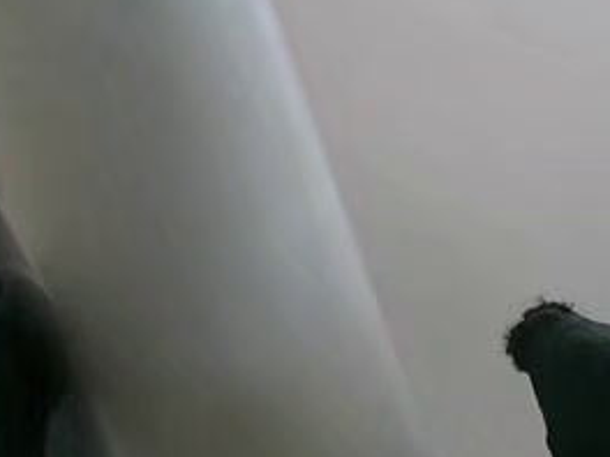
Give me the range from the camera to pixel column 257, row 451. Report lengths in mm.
90 millimetres
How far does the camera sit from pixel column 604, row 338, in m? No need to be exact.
0.09 metres
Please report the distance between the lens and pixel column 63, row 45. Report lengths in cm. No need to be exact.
8 centimetres
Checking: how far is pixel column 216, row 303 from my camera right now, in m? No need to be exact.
0.09 metres
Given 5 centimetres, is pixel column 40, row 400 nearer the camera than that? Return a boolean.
false
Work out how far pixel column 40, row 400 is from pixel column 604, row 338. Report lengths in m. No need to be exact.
0.05 metres
